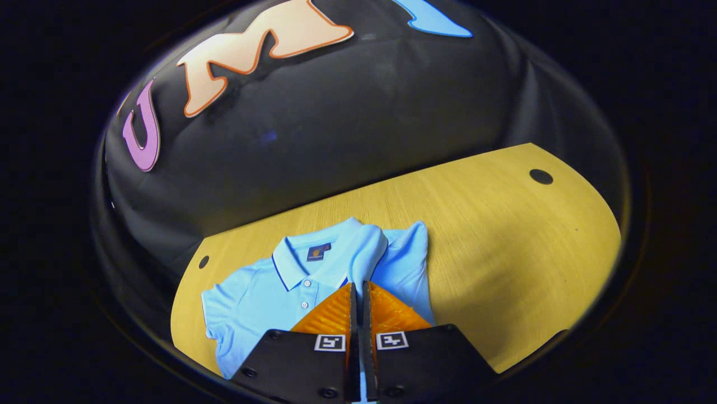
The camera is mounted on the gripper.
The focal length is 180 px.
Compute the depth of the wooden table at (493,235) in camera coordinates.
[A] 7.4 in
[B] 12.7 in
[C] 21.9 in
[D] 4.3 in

[A]

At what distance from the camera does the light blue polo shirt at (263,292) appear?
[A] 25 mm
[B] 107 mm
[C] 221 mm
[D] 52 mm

[C]

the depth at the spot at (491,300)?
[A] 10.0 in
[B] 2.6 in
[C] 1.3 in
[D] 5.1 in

[D]

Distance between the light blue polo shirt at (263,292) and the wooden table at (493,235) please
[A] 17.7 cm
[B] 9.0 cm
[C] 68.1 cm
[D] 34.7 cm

[D]

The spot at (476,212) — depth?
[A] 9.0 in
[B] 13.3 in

[A]

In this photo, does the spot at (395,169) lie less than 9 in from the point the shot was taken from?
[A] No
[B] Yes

[A]

